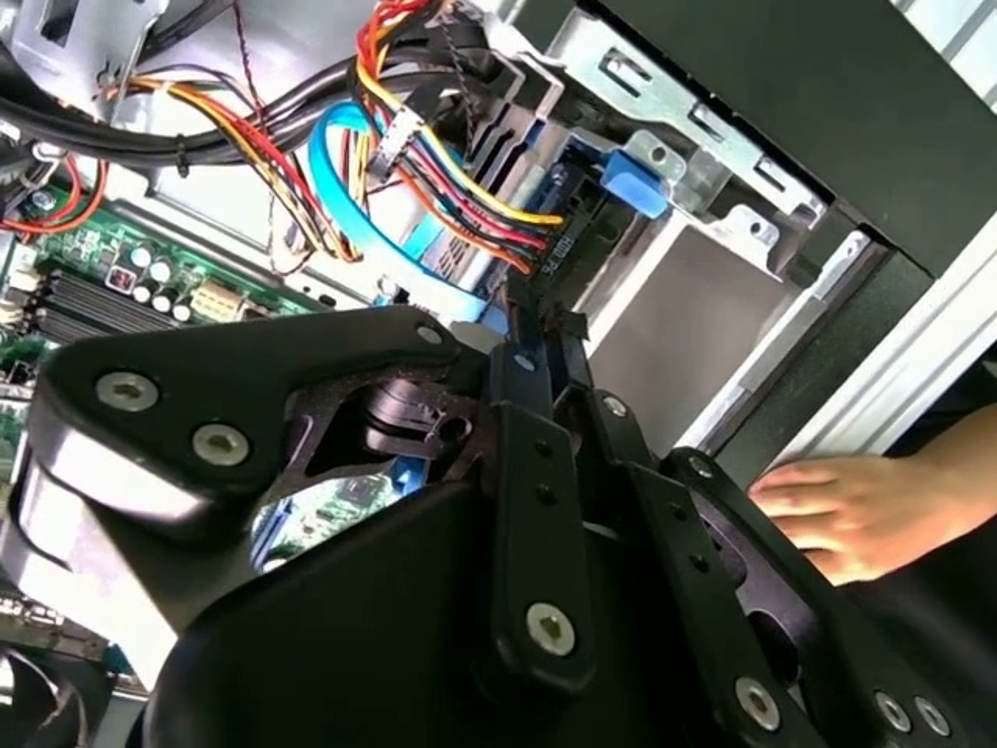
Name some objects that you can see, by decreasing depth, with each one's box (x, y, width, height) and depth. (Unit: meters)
1. green motherboard: [257, 475, 143, 95], 0.365 m
2. green motherboard: [0, 210, 327, 175], 0.274 m
3. black cable bundle: [0, 44, 458, 126], 0.223 m
4. multicolored power cable: [129, 78, 229, 184], 0.214 m
5. blue plastic latch: [601, 151, 67, 67], 0.150 m
6. multicolored power cable: [357, 0, 207, 273], 0.148 m

